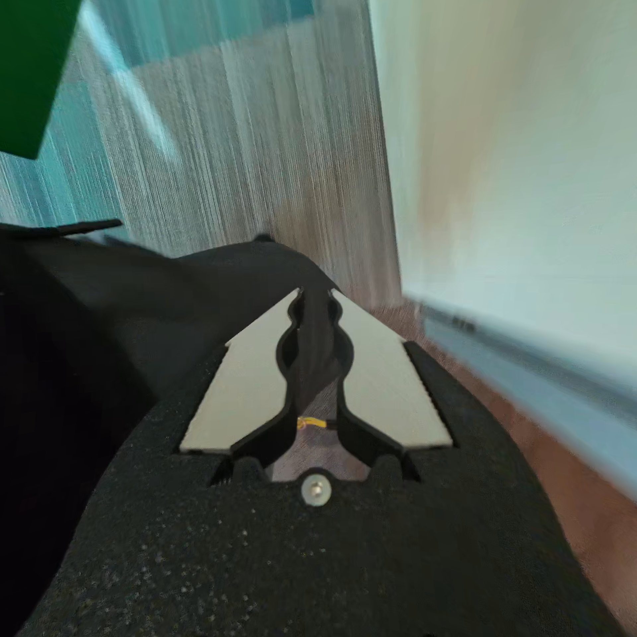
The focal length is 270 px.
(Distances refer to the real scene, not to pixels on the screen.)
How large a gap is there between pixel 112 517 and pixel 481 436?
0.081m

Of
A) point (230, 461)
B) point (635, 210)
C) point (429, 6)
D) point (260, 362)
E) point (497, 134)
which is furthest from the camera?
point (429, 6)

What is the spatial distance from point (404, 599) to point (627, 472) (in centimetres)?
40.5

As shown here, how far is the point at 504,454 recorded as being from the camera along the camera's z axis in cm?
6.2

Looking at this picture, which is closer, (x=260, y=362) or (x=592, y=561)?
(x=260, y=362)

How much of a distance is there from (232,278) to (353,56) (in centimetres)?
92.1

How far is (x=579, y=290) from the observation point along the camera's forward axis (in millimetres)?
268

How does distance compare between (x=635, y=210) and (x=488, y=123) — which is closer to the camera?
(x=635, y=210)

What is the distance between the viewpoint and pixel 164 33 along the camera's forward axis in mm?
815

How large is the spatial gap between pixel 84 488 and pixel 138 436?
0.546 feet

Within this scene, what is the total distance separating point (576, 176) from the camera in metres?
0.241

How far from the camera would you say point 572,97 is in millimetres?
229

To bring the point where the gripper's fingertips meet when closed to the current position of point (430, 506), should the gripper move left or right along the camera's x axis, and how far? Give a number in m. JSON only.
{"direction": "right", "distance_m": 0.021}

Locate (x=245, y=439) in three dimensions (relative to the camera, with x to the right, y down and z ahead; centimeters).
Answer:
(-1.7, 2.9, 6.4)

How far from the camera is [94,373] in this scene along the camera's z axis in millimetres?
205

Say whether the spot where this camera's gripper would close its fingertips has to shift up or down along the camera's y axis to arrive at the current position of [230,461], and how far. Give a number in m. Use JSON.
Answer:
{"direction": "down", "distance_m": 0.047}

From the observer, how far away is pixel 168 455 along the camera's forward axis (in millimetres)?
61

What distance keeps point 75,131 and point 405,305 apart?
1.240 metres

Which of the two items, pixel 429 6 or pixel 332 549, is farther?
pixel 429 6

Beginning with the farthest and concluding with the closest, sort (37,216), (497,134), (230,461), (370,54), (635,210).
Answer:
(37,216) > (370,54) > (497,134) > (635,210) > (230,461)

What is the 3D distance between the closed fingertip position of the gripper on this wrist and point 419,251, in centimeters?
60.5

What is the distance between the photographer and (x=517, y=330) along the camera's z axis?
383 mm

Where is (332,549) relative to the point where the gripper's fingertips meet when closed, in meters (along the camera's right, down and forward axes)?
(0.003, 0.052, -0.109)

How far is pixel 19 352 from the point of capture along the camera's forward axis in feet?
0.576

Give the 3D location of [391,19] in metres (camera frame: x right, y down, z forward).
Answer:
(0.162, -0.659, 0.589)

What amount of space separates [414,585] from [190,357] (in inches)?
7.02

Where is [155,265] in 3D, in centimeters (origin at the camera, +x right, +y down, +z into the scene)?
(-13.8, -4.5, 22.5)
